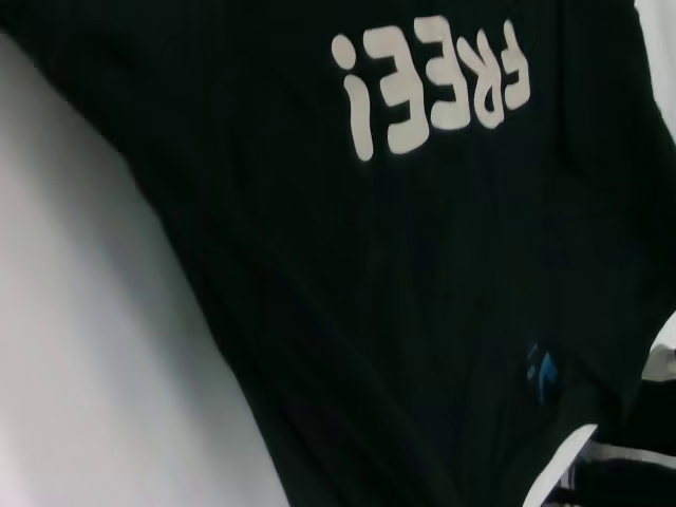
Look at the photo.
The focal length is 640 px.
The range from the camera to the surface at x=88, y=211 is 181 millimeters.
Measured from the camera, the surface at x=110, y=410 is 180 millimeters away.
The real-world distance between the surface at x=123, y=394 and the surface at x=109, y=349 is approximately 14 millimeters.
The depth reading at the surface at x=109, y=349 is 182 millimeters.
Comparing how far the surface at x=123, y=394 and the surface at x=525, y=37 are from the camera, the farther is the surface at x=525, y=37.
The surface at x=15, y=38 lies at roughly 171 millimeters from the camera.
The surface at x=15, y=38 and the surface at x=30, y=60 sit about 6 millimeters from each other.
